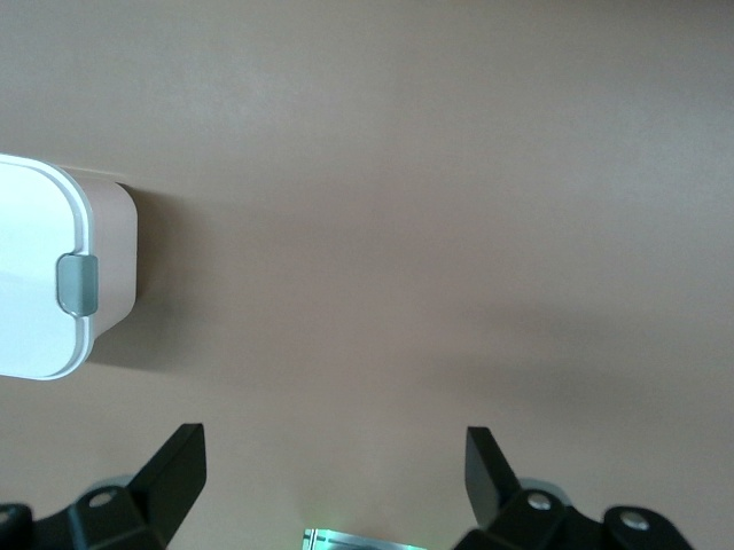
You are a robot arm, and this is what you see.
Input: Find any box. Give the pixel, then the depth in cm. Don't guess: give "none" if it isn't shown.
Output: (41, 276), 45.0 cm
